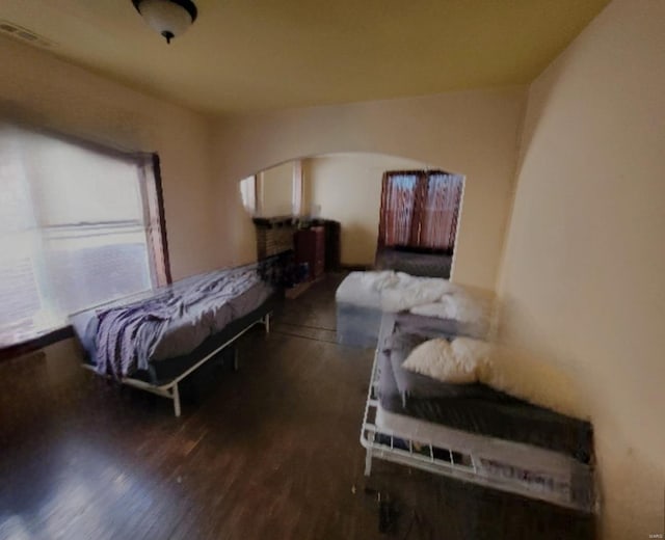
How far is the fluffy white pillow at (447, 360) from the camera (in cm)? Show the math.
Endpoints: (405, 358), (485, 364)
True size ≈ 36.0 cm
Size in the image = sqrt((485 - 405)^2 + (364 - 358)^2) = 80 px
Focal length ≈ 270 px
Depth = focal length * true size / size in the image = 270 * 36.0 / 80 = 121.5 cm
